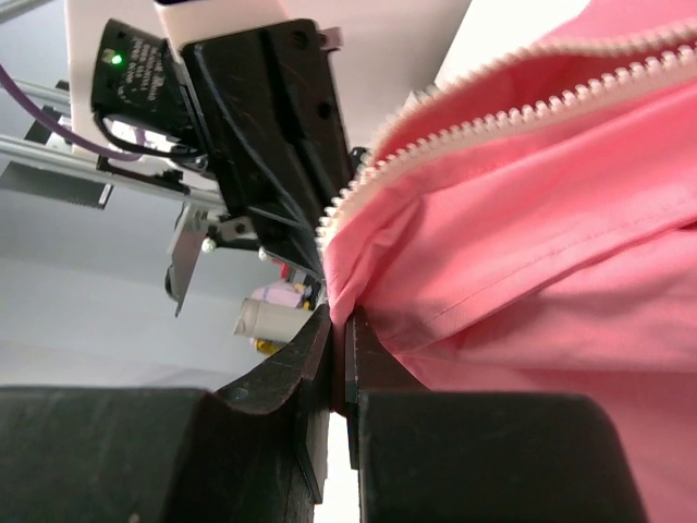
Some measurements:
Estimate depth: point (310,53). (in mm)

192 mm

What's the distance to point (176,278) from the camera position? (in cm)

87.8 cm

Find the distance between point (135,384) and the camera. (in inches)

90.2 in

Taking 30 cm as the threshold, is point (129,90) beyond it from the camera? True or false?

false

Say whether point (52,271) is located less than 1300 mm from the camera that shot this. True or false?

false

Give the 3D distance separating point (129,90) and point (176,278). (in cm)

68.7 cm

